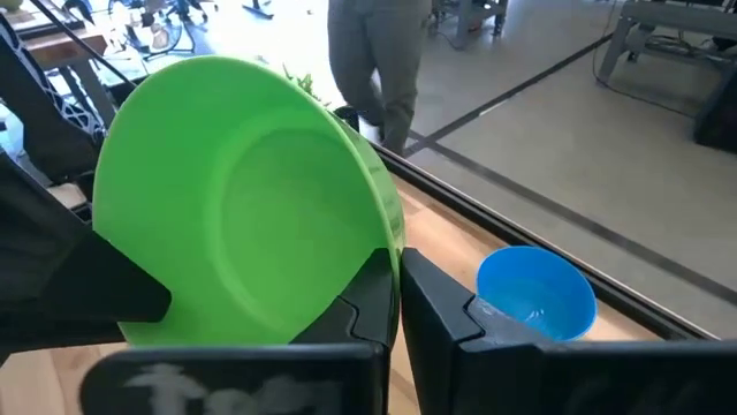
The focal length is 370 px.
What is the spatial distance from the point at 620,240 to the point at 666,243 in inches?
7.57

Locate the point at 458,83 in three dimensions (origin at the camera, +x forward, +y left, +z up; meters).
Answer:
(2.896, -0.709, 0.944)

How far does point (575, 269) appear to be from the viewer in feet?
1.33

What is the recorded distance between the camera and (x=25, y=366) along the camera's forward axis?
39.5cm

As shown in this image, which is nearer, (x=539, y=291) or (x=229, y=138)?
(x=229, y=138)

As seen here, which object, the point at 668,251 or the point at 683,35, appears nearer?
the point at 668,251

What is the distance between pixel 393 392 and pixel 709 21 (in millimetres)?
2939

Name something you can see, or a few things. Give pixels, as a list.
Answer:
- person (374, 52)

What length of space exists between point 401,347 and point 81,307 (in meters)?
0.33

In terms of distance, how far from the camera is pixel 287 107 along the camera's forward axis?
0.13 m

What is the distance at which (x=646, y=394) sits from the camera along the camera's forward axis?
1.40 inches

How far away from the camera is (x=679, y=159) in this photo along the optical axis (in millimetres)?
2063

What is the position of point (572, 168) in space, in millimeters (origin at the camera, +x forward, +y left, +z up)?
(2042, -1126, 202)

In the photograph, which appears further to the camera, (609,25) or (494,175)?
(609,25)

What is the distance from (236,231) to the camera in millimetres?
155

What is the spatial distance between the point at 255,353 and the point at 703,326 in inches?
71.28

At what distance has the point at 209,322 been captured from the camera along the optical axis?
0.15 meters

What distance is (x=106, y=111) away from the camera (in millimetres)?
1401
